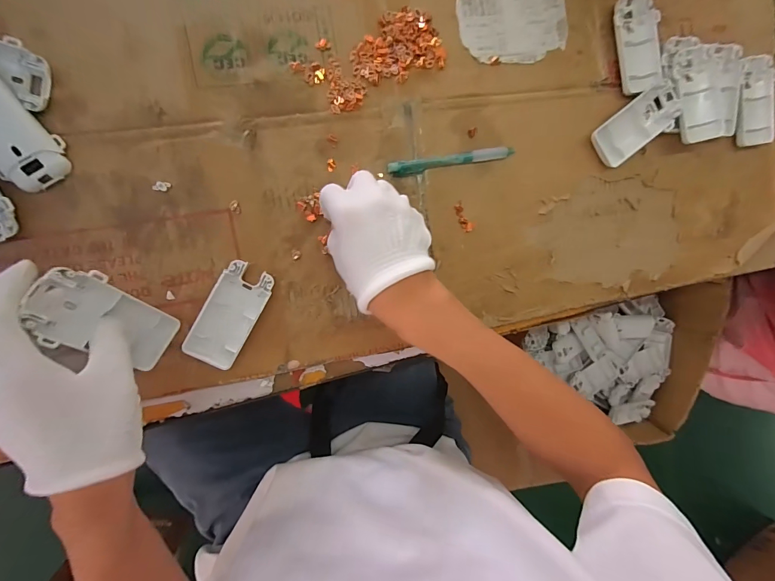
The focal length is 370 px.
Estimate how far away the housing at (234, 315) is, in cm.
33.5
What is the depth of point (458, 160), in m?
0.354
